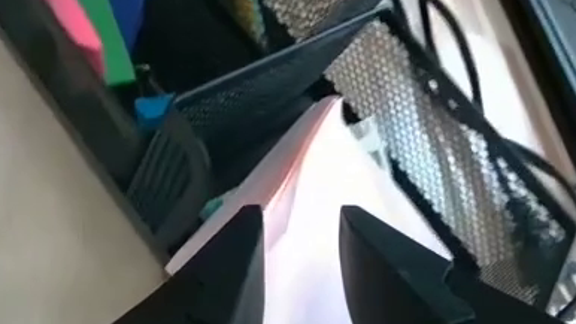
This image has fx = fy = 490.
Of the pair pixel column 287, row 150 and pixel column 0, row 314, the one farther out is pixel column 287, row 150.
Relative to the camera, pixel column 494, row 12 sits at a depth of 13.0 inches.
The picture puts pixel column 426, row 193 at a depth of 8.3 inches.
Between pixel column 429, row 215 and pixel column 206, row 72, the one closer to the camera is pixel column 206, row 72.
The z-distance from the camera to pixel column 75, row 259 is 5.3 inches.
